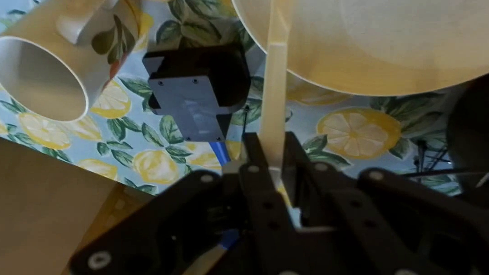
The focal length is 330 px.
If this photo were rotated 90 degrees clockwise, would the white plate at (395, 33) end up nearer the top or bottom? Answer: Bottom
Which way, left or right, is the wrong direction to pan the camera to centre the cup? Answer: Right
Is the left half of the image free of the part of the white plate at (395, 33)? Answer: Yes
